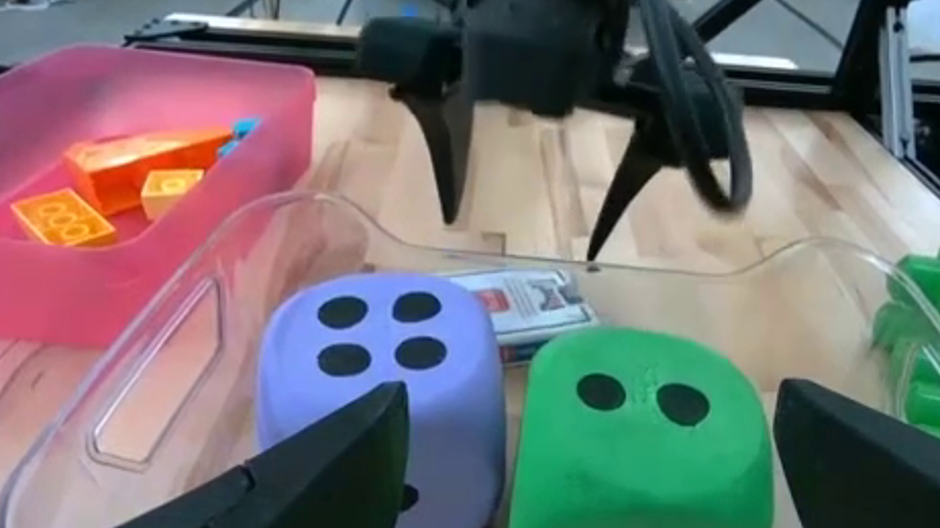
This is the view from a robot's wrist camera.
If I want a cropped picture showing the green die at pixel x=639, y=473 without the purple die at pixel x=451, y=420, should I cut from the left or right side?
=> left
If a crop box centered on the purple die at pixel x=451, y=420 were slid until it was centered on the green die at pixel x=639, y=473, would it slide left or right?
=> right
